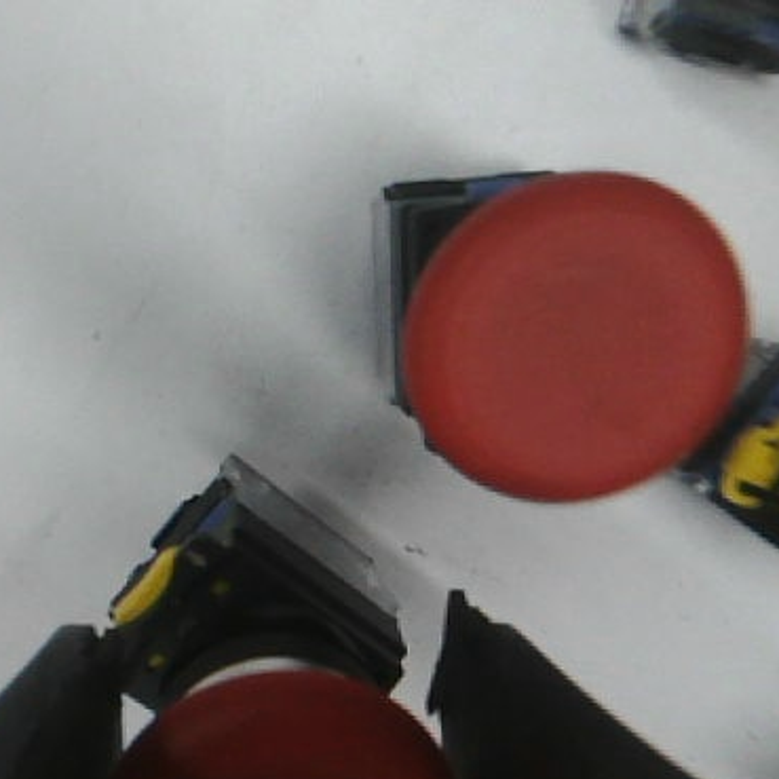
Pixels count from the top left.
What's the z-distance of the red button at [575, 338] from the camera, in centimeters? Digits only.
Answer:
11.7
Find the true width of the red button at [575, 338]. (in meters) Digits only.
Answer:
0.038
